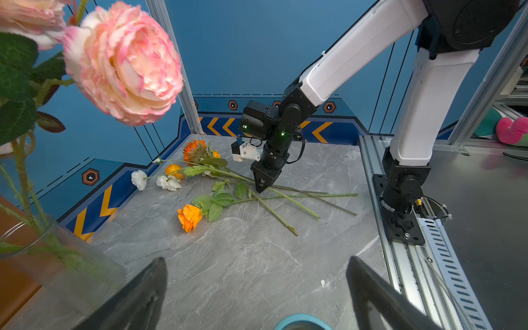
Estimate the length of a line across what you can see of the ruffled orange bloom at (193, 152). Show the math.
Physical size ≈ 8.5 cm
Endpoints: (186, 161), (203, 140)
Size in pixels = sqrt((203 - 186)^2 + (161 - 140)^2) = 27 px
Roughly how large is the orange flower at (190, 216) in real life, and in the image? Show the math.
Physical size ≈ 5.8 cm
Endpoints: (185, 205), (195, 227)
Size in pixels = sqrt((195 - 185)^2 + (227 - 205)^2) = 24 px
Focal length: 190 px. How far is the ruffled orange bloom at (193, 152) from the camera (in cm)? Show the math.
Distance = focal length * physical size / size in pixels = 190 * 8.5 / 27 = 59.8 cm
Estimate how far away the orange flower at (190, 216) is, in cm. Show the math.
Distance = focal length * physical size / size in pixels = 190 * 5.8 / 24 = 45.9 cm
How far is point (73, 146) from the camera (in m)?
0.472
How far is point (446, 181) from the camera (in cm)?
51.8
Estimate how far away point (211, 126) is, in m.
0.899
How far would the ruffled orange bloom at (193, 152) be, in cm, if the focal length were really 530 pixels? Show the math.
Distance = focal length * physical size / size in pixels = 530 * 8.5 / 27 = 166.9 cm
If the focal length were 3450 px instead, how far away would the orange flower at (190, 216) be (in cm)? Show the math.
Distance = focal length * physical size / size in pixels = 3450 * 5.8 / 24 = 833.8 cm
